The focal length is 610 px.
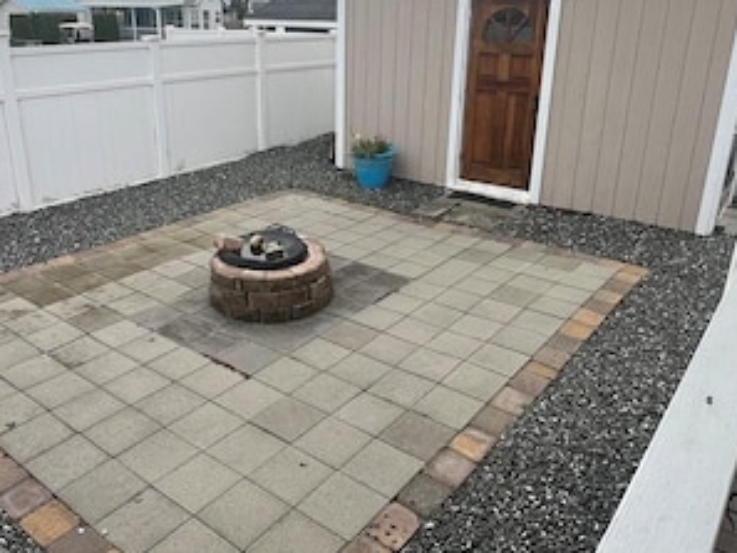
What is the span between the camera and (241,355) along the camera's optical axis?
3.48 meters

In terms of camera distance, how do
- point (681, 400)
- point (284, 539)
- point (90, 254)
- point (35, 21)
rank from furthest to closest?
point (35, 21) > point (90, 254) > point (284, 539) > point (681, 400)

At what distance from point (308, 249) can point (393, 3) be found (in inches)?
136

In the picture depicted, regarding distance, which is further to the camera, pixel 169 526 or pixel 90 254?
pixel 90 254

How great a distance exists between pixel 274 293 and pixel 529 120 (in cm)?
342

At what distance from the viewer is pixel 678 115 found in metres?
5.14

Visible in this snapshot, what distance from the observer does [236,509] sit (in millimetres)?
2459

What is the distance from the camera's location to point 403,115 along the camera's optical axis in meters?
6.58

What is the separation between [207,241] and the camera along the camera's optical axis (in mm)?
5082

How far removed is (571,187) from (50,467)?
4.88m

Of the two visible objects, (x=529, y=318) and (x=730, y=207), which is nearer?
(x=529, y=318)

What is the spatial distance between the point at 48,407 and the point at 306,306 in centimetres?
155

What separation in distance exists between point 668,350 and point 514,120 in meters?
3.05

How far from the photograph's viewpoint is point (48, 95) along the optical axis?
5284 millimetres

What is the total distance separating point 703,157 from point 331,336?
11.7 ft

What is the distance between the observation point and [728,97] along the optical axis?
4903mm

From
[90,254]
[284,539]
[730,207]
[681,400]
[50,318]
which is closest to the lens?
[681,400]

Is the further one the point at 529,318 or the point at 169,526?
the point at 529,318

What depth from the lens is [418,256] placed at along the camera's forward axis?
494 cm

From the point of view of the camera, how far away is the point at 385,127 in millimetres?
6755

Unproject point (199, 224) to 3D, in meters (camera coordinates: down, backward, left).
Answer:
(-0.50, -5.47, 1.56)

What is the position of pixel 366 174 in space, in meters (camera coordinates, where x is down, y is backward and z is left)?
(-1.14, -6.59, 0.05)

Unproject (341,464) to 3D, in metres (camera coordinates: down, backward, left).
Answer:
(0.80, -2.71, 0.13)
